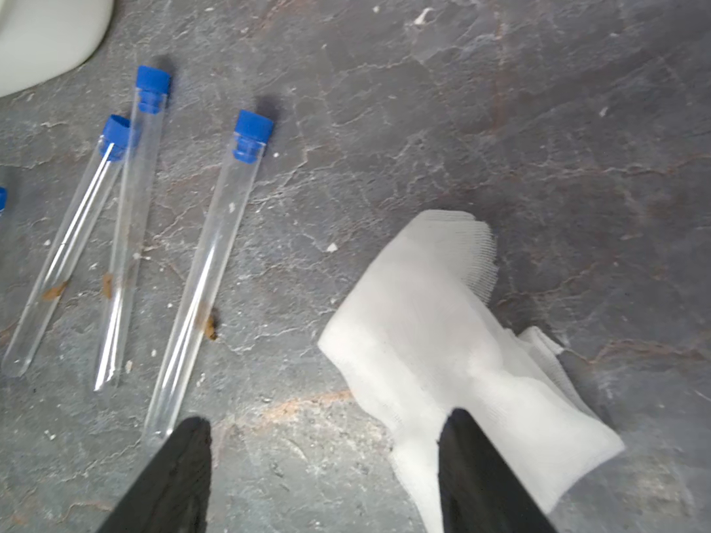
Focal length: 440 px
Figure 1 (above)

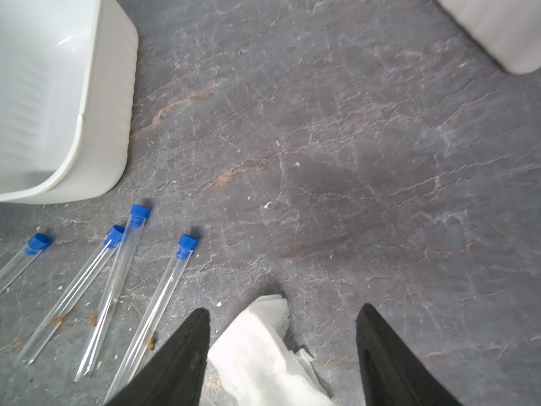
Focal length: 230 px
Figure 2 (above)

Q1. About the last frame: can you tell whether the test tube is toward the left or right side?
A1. left

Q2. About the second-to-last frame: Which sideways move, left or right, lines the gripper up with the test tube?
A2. left

